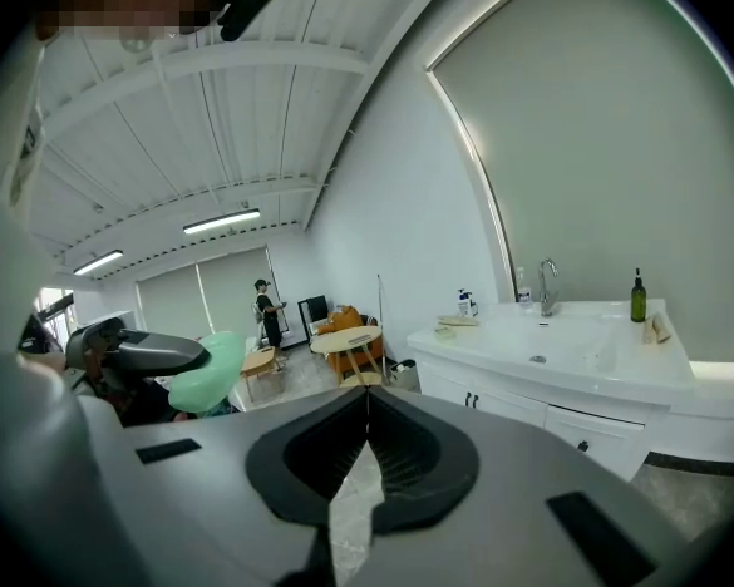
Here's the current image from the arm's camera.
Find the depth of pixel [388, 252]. 1.75 m
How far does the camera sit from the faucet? 0.64 m
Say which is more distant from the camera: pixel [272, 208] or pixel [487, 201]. Pixel [272, 208]
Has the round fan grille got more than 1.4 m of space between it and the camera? No round fan grille in view
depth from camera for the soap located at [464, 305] 0.96 m
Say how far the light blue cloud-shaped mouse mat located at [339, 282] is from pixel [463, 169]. Not in this picture
